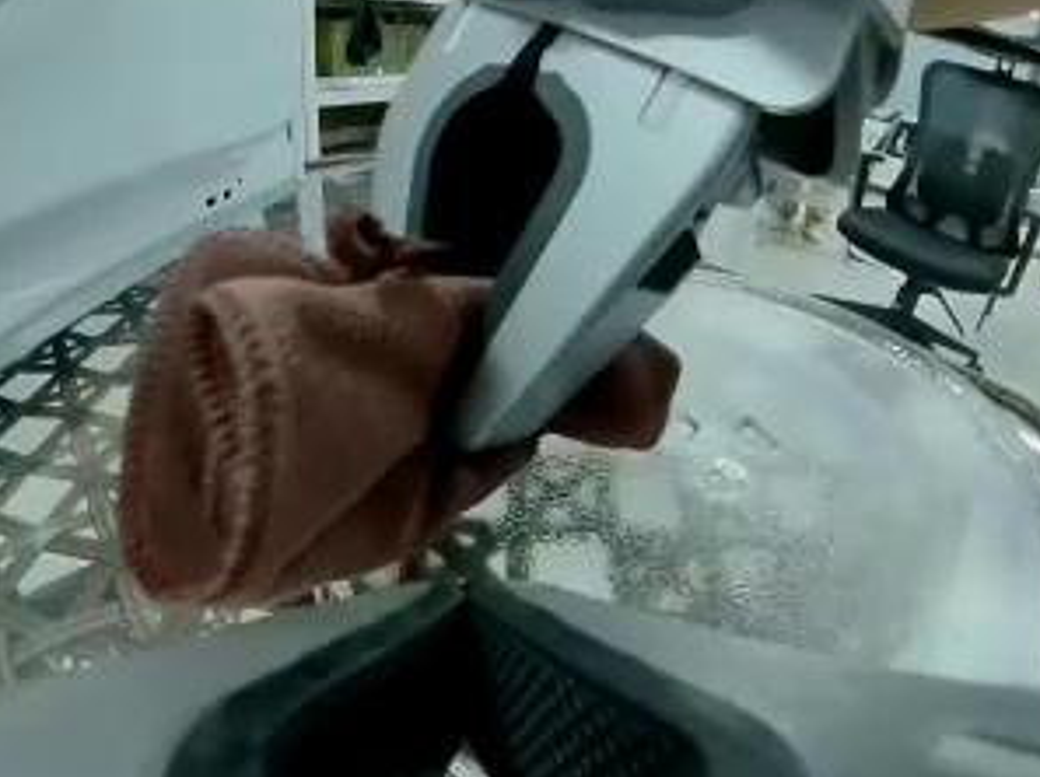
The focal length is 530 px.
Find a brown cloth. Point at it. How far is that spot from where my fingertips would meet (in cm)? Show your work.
Where the fingertips would meet: at (501, 579), depth ≈ 11.0 cm
Brown cloth: at (295, 383), depth ≈ 10.5 cm
Forward = object depth - fingertip depth = 10.5 - 11.0 = -0.5 cm
Right of the fingertips ≈ -4.3 cm
Down from the fingertips ≈ -4.4 cm
Straight-line distance = sqrt(forward^2 + right^2 + down^2) = sqrt((-0.5)^2 + (-4.3)^2 + (-4.4)^2) = 6.2 cm
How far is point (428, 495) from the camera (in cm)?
13.5
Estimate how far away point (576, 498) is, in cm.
16.6
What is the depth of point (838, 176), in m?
0.125
